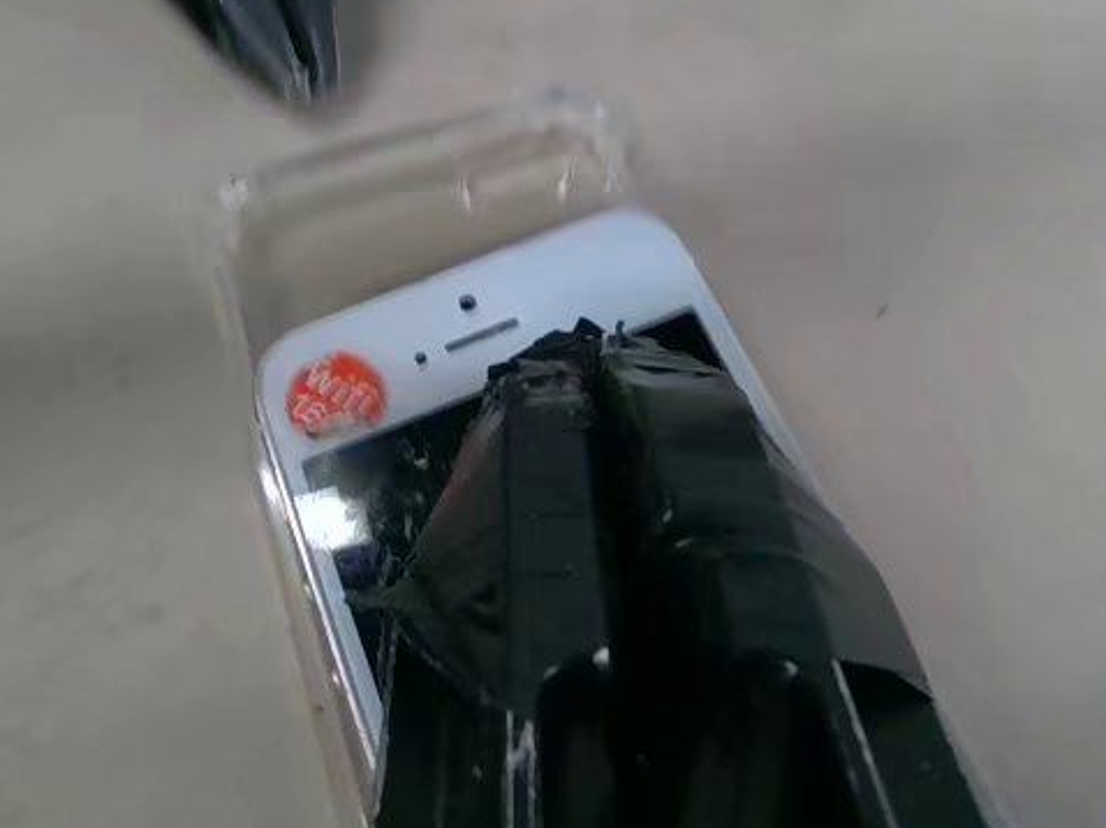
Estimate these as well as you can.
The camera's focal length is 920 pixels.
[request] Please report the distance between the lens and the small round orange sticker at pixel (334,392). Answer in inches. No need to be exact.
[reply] 4
